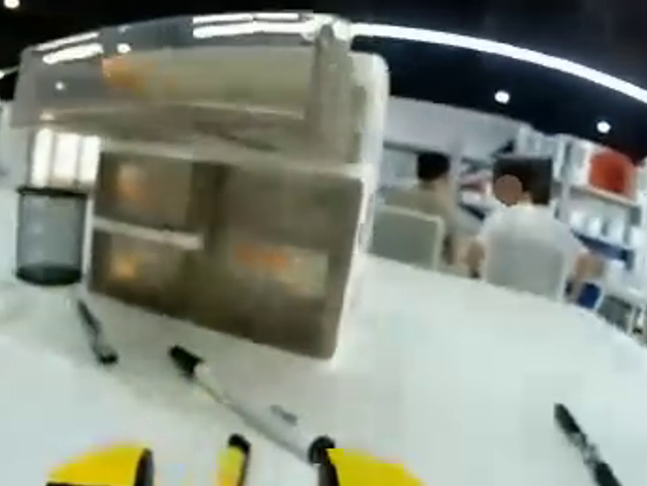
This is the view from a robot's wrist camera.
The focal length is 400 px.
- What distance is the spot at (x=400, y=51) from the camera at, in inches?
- That's 156.9 inches.
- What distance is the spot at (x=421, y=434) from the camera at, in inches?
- That's 8.5 inches.
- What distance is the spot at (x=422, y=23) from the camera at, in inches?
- That's 125.1 inches.
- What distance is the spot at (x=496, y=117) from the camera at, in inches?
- That's 184.7 inches.
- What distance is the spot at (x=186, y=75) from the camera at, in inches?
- That's 6.8 inches.
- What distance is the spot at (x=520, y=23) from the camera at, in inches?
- That's 107.7 inches.
